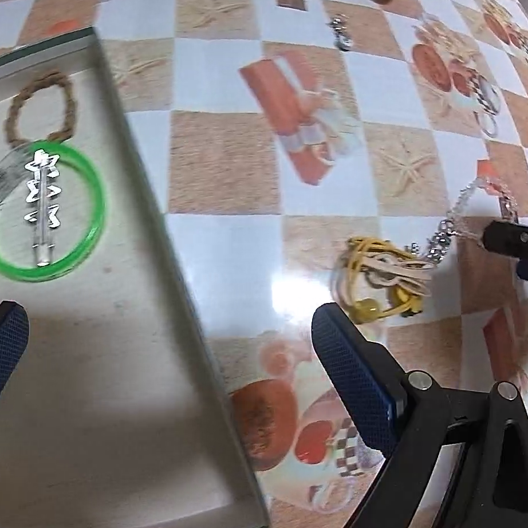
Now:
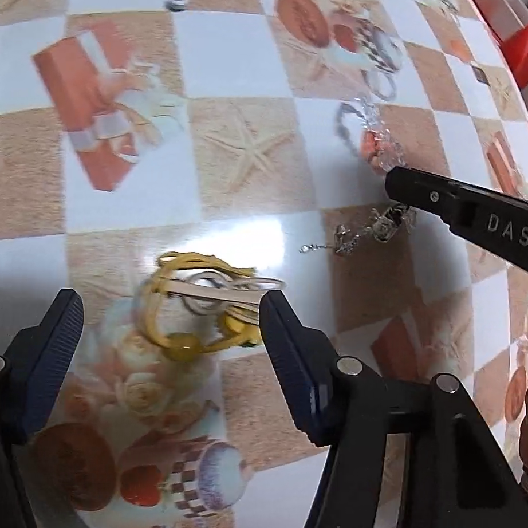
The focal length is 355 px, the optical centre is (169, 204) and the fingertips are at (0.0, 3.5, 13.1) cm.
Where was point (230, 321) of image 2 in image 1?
[399, 292]
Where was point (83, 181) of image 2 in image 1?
[293, 175]
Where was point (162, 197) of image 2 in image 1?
[351, 195]
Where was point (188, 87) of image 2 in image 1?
[361, 113]
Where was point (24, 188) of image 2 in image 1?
[244, 175]
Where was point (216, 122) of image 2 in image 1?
[384, 142]
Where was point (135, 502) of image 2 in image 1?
[304, 459]
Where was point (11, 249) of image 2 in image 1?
[232, 223]
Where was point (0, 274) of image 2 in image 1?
[222, 243]
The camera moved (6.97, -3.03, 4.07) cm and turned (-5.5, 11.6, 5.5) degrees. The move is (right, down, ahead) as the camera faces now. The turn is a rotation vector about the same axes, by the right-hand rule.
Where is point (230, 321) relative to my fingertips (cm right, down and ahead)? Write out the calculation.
Same point in image 1: (399, 292)
Lens distortion: too large to triangulate
Depth by eye ≈ 15.0 cm
Right of the camera ≈ 2.7 cm
Down from the camera ≈ 5.2 cm
Offset = (right, down, depth) - fingertips = (2.7, 5.2, 15.0) - (0.0, 3.5, 13.1) = (2.7, 1.7, 1.9) cm
Between the fingers? no
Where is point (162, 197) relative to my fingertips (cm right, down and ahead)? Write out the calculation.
Same point in image 1: (351, 195)
Lens distortion: too large to triangulate
Depth by eye ≈ 16.7 cm
Right of the camera = (x - centre x) × depth / focal length = (162 - 169) × 16.7 / 355 = -0.3 cm
Down from the camera = (y - centre y) × depth / focal length = (197 - 204) × 16.7 / 355 = -0.3 cm
Offset = (right, down, depth) - fingertips = (-0.3, -0.3, 16.7) - (0.0, 3.5, 13.1) = (-0.3, -3.8, 3.6) cm
Between the fingers? no
